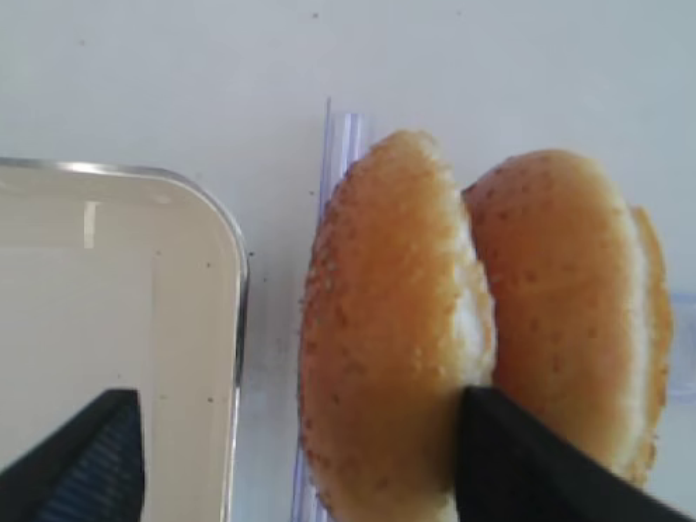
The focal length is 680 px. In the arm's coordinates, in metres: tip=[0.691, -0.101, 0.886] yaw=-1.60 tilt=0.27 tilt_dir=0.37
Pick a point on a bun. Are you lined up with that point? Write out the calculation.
Bun: at (399, 309)
Going straight down, the gripper lands at: (299, 432)
Offset right in the image ≈ 0.017 m
Offset up in the image ≈ 0.024 m
Image right, in the arm's axes = (cos(yaw), sin(yaw)) = (cos(-1.60), sin(-1.60)) = (-0.029, -1.000)
Image up, in the arm's axes = (-sin(yaw), cos(yaw)) = (1.000, -0.029)
Move = offset right * image right + offset up * image up = 0.017 * (-0.029, -1.000) + 0.024 * (1.000, -0.029) = (0.024, -0.018) m
Goal = tip + move = (0.691, -0.101) + (0.024, -0.018) = (0.715, -0.119) m
Length of the move = sqrt(0.024^2 + (-0.018)^2) = 0.030 m
Lined up (within 0.02 m)? 0.030 >= 0.02, so no
